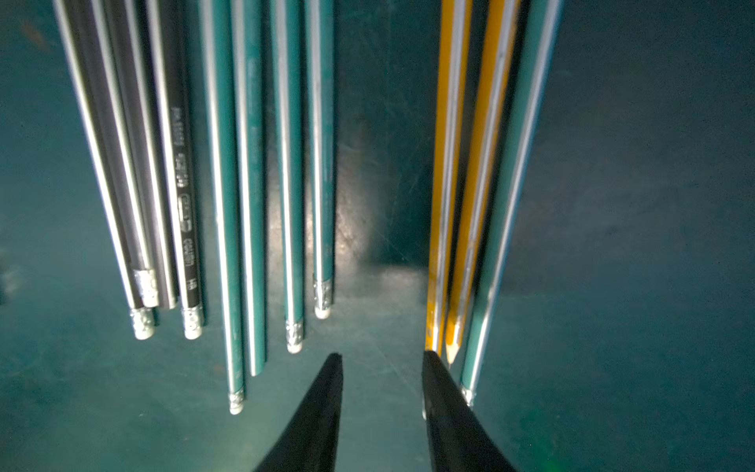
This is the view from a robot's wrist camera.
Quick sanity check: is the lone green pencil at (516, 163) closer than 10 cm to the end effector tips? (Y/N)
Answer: Y
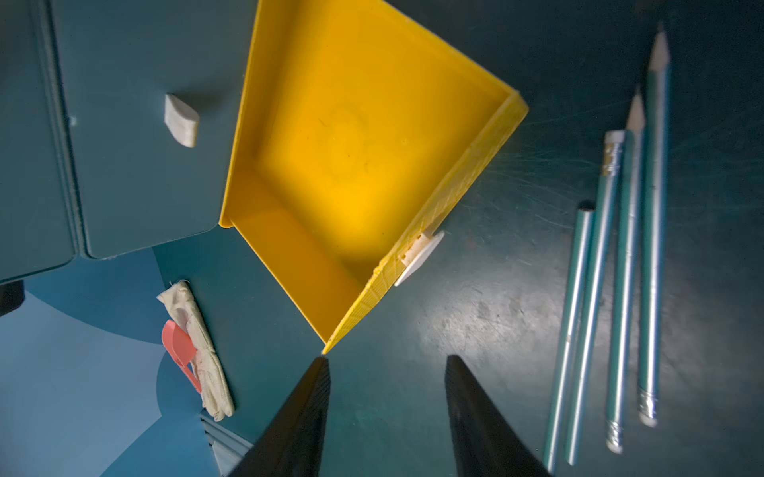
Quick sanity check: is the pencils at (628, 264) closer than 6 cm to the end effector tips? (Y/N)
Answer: N
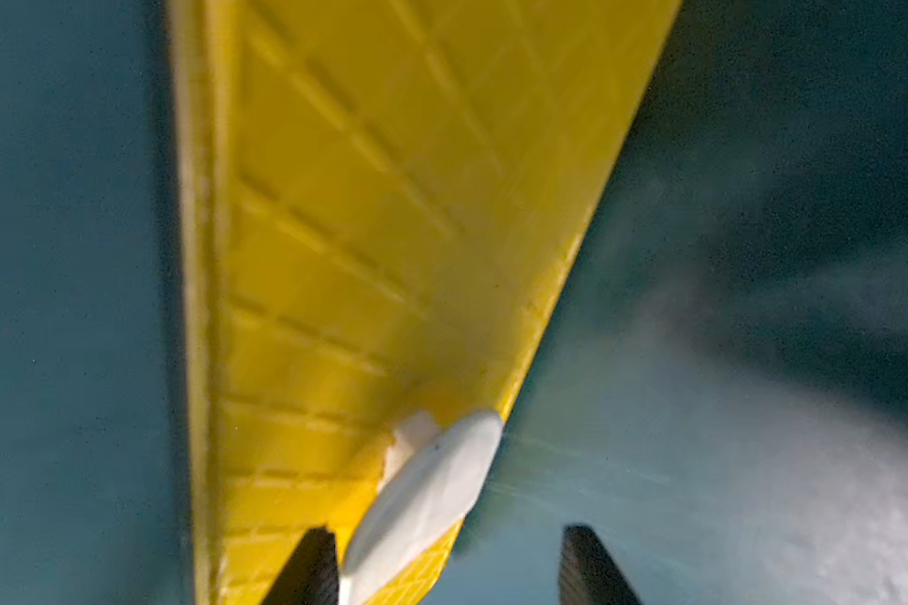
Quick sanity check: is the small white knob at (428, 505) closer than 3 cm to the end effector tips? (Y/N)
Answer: Y
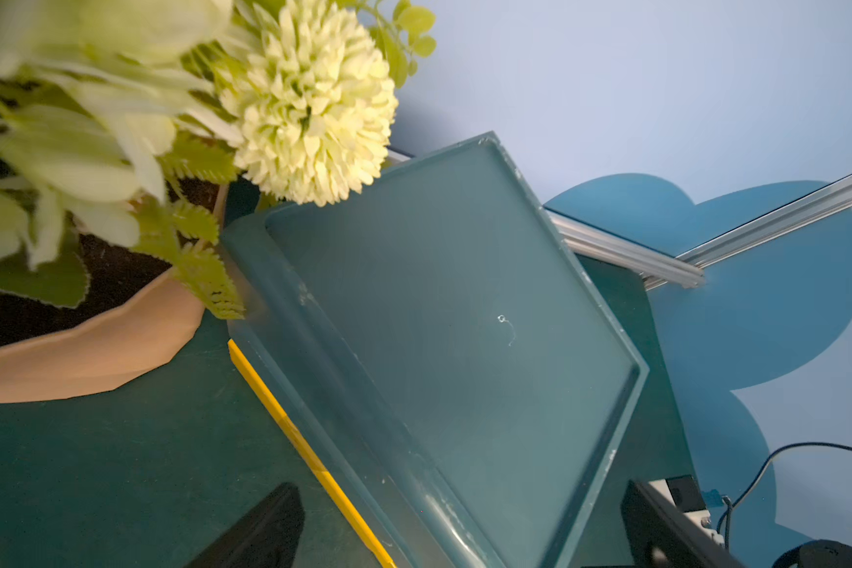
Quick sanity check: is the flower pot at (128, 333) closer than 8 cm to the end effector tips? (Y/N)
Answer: N
